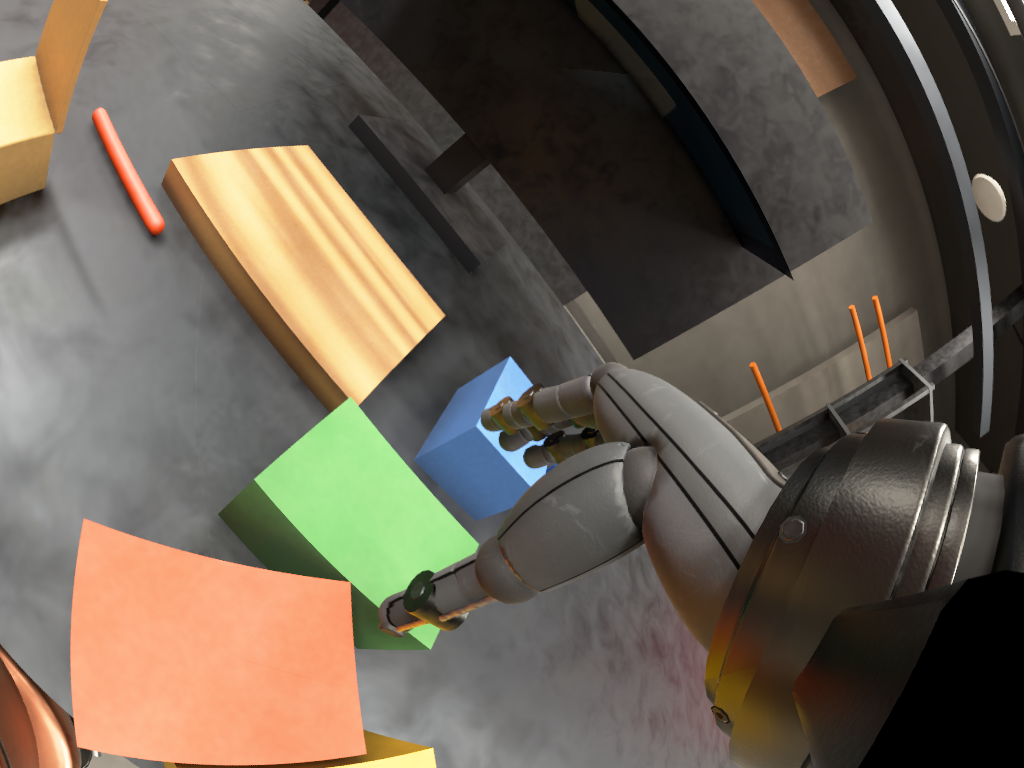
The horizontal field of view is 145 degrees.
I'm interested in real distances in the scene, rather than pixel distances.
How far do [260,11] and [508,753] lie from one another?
1.248 meters

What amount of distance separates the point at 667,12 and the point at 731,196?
335mm

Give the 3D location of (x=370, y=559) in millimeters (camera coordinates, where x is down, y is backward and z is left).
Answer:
(92, -190, 74)

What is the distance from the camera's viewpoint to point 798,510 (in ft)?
0.138

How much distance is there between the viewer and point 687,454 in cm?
7.1

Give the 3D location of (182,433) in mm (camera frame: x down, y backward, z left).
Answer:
(32, -197, 210)

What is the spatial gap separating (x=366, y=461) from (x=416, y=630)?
0.330 feet

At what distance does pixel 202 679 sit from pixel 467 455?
0.883 feet

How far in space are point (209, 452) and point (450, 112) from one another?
623 mm

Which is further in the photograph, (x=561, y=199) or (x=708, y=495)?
(x=561, y=199)

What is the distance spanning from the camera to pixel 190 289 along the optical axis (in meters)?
0.237

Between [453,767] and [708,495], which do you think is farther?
[453,767]

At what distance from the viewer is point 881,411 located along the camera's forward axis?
2.166m

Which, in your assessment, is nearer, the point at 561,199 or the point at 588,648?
the point at 588,648

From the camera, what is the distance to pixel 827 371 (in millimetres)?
3683

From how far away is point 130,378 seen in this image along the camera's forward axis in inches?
6.92

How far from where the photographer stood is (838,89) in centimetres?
237.0

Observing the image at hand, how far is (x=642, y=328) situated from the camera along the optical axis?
692mm

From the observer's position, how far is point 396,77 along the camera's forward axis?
5.692ft

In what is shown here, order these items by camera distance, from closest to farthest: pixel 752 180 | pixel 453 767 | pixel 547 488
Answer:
pixel 547 488 < pixel 453 767 < pixel 752 180

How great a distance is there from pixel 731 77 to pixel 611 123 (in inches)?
8.77

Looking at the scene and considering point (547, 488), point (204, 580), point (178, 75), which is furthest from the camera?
point (178, 75)

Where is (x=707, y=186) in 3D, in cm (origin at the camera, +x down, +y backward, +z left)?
(-31.8, -54.4, -31.5)
